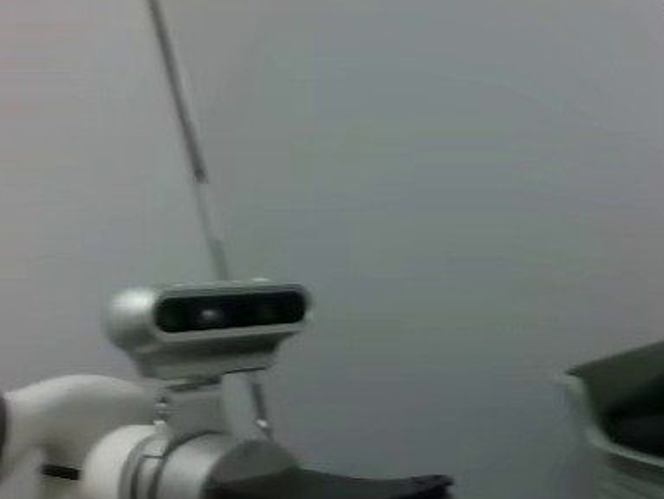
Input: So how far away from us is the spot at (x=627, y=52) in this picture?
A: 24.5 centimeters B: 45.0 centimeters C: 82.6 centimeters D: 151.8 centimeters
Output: C
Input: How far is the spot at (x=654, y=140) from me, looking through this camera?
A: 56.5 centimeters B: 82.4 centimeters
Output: B
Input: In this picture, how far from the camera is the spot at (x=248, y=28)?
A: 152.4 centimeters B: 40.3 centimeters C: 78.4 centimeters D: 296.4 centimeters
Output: C
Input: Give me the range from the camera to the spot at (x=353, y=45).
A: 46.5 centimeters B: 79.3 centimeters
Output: B
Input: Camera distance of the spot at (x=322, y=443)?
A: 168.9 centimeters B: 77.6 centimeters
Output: B
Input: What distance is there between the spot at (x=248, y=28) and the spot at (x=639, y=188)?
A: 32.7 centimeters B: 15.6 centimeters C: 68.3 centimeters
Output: A
